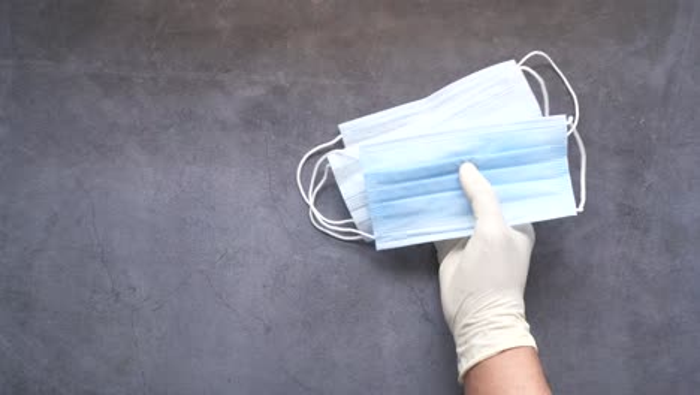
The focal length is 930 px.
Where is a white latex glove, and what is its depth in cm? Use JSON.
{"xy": [485, 279], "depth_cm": 79.4}
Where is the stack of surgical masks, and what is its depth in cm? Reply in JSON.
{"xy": [431, 159], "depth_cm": 79.5}
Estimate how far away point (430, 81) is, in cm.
85.4
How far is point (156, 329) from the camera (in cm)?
83.4
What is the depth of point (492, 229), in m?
0.78
